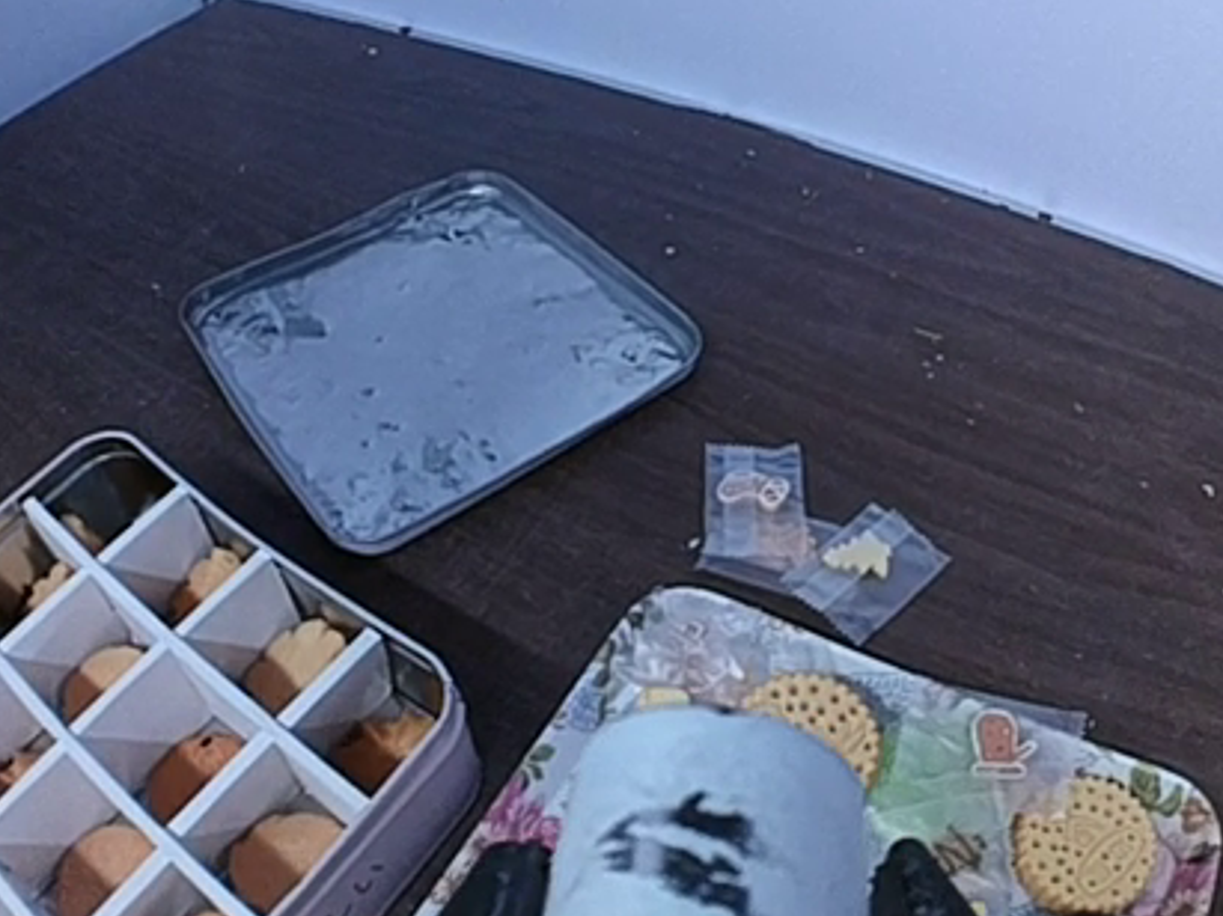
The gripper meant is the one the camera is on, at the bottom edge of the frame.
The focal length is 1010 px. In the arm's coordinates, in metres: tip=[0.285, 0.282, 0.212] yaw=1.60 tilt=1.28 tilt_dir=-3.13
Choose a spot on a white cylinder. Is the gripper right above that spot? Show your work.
White cylinder: at (706, 911)
Going straight down, the gripper lands at: (706, 886)
Offset right in the image ≈ -0.001 m
Offset up in the image ≈ -0.013 m
Image right, in the arm's axes = (cos(yaw), sin(yaw)) = (cos(1.60), sin(1.60)) = (-0.029, 1.000)
Image up, in the arm's axes = (-sin(yaw), cos(yaw)) = (-1.000, -0.029)
Move = offset right * image right + offset up * image up = -0.001 * (-0.029, 1.000) + (-0.013) * (-1.000, -0.029) = (0.013, -0.001) m
Target = tip + move = (0.285, 0.282) + (0.013, -0.001) = (0.298, 0.281) m
Distance to move = sqrt(0.013^2 + (-0.001)^2) = 0.013 m
Lined up (within 0.02 m)? 0.013 < 0.02, so yes
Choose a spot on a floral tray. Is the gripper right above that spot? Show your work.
Floral tray: at (968, 762)
Going straight down, the gripper lands at: (706, 886)
Offset right in the image ≈ 0.089 m
Offset up in the image ≈ 0.100 m
Image right, in the arm's axes = (cos(yaw), sin(yaw)) = (cos(1.60), sin(1.60)) = (-0.029, 1.000)
Image up, in the arm's axes = (-sin(yaw), cos(yaw)) = (-1.000, -0.029)
Move = offset right * image right + offset up * image up = 0.089 * (-0.029, 1.000) + 0.100 * (-1.000, -0.029) = (-0.103, 0.086) m
Target = tip + move = (0.285, 0.282) + (-0.103, 0.086) = (0.182, 0.368) m
Distance to move = sqrt((-0.103)^2 + 0.086^2) = 0.134 m
Lined up (within 0.02 m)? 0.134 >= 0.02, so no
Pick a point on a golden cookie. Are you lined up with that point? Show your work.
Golden cookie: at (1087, 858)
Going straight down, the gripper lands at: (706, 886)
Offset right in the image ≈ 0.123 m
Offset up in the image ≈ 0.065 m
Image right, in the arm's axes = (cos(yaw), sin(yaw)) = (cos(1.60), sin(1.60)) = (-0.029, 1.000)
Image up, in the arm's axes = (-sin(yaw), cos(yaw)) = (-1.000, -0.029)
Move = offset right * image right + offset up * image up = 0.123 * (-0.029, 1.000) + 0.065 * (-1.000, -0.029) = (-0.069, 0.121) m
Target = tip + move = (0.285, 0.282) + (-0.069, 0.121) = (0.216, 0.403) m
Distance to move = sqrt((-0.069)^2 + 0.121^2) = 0.139 m
Lined up (within 0.02 m)? 0.139 >= 0.02, so no
